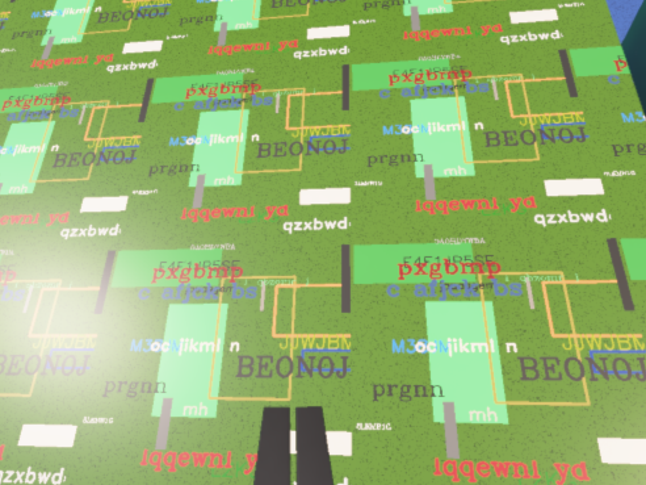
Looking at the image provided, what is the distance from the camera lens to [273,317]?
1.380 feet

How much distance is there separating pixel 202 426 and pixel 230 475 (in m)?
0.041

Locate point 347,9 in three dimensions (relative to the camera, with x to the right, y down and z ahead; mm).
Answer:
(26, -253, 585)

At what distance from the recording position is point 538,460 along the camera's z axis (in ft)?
1.171

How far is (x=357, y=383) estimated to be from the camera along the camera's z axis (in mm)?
391

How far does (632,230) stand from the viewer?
1.415 feet

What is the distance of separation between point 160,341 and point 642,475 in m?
0.351

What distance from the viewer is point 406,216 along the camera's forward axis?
45.5 centimetres

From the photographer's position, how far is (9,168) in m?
0.520

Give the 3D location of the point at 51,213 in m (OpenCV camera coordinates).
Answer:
(-0.257, -0.027, 0.489)

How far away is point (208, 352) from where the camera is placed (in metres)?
0.411

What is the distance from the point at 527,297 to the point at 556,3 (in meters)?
0.332

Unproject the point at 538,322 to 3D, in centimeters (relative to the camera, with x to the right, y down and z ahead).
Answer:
(16.0, 6.0, 40.2)

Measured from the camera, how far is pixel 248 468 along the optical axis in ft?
1.206

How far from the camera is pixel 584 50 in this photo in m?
0.526

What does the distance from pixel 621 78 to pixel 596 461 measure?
13.56 inches
